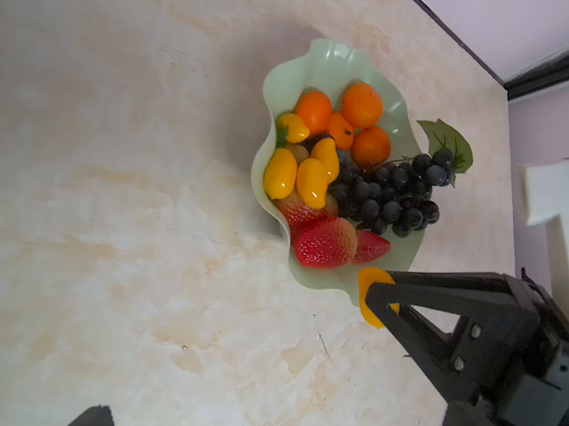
hey which is further back, the surface at [484, 105] or the fruit bowl near [333, 58]
Answer: surface at [484, 105]
What's nearer the camera in this picture, the surface at [51, 308] or the surface at [264, 218]?
Answer: surface at [51, 308]
Who's farther from the camera here, the surface at [396, 195] or the surface at [261, 405]?
Answer: surface at [396, 195]
Say the depth of the surface at [83, 352]. (Unit: m)
Answer: 0.226
What's the camera depth reading for the surface at [276, 201] in m?
Answer: 0.304
How far is it from the surface at [396, 195] over to the fruit bowl near [333, 58] in m?
Answer: 0.139
What's the straight distance from the surface at [261, 405] over to the surface at [51, 308] in m?
Answer: 0.188
